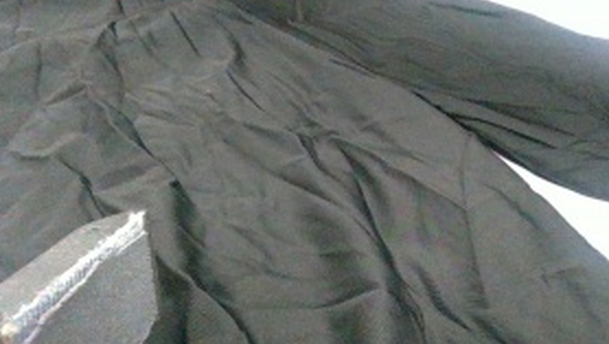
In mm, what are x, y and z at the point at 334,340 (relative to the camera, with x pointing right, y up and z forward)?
(10, -55, 151)

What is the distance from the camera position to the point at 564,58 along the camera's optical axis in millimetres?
320

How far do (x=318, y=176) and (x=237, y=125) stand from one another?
1.96 inches

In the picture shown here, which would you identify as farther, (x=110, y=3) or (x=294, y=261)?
(x=110, y=3)

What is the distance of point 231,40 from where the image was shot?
28.8 cm

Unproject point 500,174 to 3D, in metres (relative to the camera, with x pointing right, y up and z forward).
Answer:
(0.089, -0.001, 0.210)

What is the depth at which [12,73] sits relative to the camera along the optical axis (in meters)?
0.242

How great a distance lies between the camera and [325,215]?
190 millimetres

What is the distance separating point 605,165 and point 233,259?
19.8cm

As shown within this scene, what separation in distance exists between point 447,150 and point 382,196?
0.044 meters

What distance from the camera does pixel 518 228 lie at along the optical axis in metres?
0.189

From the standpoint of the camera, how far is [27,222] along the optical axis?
18.1 centimetres

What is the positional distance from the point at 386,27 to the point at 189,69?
0.142 meters

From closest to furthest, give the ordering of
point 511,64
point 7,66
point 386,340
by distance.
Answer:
1. point 386,340
2. point 7,66
3. point 511,64

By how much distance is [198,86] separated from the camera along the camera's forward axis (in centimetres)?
25.3

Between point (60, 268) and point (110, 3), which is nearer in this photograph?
point (60, 268)

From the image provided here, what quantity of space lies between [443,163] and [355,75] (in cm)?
7.7

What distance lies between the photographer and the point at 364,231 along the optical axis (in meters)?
0.186

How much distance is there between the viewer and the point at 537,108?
26.9 centimetres

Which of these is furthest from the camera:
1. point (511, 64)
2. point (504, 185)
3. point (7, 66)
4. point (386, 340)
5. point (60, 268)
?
point (511, 64)

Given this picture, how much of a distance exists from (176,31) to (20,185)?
0.132 m

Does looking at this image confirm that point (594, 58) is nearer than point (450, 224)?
No

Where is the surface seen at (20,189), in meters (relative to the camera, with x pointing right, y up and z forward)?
(-0.109, -0.007, 0.192)
